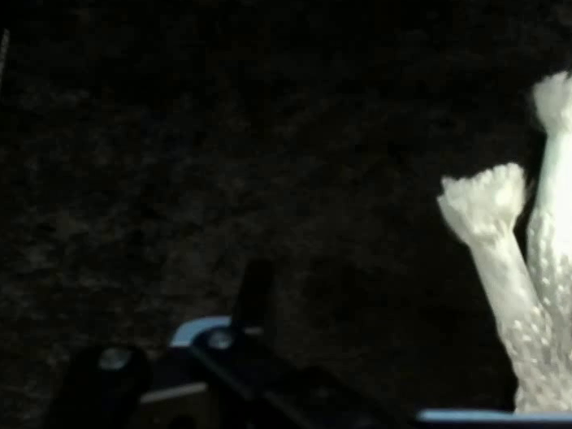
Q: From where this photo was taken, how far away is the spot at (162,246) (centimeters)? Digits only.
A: 18.6
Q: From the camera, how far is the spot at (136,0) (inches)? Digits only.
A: 7.0
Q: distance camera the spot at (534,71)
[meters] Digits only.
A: 0.160
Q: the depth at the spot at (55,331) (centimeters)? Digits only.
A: 19.6
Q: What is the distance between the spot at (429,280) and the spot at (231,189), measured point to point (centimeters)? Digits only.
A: 6.4
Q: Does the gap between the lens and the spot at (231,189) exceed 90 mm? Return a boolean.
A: true
